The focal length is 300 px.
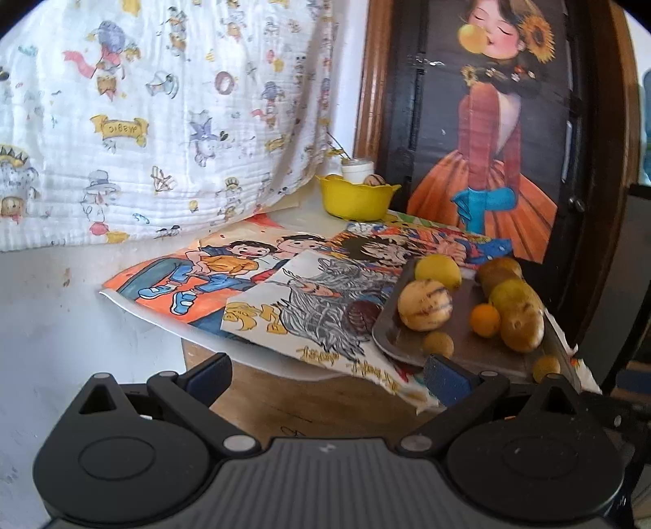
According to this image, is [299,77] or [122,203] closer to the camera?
[122,203]

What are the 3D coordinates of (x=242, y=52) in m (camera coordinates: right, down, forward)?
(-0.122, -0.328, 0.326)

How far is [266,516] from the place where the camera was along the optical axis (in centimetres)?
3.8

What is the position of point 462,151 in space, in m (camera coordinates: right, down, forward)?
(0.486, -0.473, 0.941)

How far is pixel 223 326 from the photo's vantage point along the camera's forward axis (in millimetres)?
228

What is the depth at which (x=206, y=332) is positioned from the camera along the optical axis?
0.23m

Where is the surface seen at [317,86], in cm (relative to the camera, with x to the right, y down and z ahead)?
(-2.5, -46.7, 61.0)

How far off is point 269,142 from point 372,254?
0.861ft

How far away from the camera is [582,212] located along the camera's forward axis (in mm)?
839

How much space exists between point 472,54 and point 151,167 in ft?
3.75

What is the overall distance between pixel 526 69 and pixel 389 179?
74.6 centimetres

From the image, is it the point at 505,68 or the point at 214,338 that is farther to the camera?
the point at 505,68

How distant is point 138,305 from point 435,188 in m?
1.03

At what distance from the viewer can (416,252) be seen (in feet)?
1.83

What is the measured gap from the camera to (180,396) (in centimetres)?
7.5

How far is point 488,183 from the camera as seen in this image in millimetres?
954

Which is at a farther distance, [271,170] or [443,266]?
[271,170]

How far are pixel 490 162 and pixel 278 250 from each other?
89.6 cm

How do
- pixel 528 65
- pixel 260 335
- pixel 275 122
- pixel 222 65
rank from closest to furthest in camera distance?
pixel 260 335 → pixel 222 65 → pixel 275 122 → pixel 528 65

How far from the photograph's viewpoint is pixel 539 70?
0.71m

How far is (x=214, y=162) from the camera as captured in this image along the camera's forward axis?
36.4cm

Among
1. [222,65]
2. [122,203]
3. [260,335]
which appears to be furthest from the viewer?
[222,65]

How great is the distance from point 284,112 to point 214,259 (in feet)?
0.98
